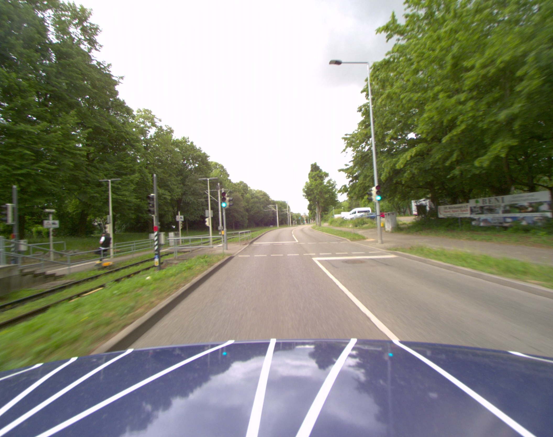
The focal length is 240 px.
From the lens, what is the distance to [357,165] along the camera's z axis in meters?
15.8

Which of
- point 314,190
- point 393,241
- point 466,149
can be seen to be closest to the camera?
point 466,149

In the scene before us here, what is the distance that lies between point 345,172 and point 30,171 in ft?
77.0

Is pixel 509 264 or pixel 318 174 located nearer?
pixel 509 264

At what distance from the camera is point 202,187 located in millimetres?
38529

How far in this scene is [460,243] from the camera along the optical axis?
11566mm

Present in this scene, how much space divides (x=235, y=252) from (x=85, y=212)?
1757 centimetres

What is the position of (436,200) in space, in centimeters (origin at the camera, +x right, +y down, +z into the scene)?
(1225, -140, 1846)

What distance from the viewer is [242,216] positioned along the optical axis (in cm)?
6944

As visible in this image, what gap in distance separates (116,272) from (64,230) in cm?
2237

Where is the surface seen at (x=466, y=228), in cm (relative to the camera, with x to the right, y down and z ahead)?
(1121, 62, 1421)

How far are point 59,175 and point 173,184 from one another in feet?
57.1

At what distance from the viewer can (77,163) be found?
18951mm

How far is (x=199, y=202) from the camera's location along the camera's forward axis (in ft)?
126

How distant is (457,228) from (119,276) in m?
18.7

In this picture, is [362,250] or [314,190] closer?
[362,250]

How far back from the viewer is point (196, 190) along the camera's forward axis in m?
38.3

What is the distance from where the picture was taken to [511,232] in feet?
36.7

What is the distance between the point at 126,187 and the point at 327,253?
843 inches

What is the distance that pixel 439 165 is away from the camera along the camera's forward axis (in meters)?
12.1

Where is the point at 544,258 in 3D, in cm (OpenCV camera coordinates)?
(814, 122, 734)

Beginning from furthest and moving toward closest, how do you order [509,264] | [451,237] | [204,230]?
[204,230], [451,237], [509,264]
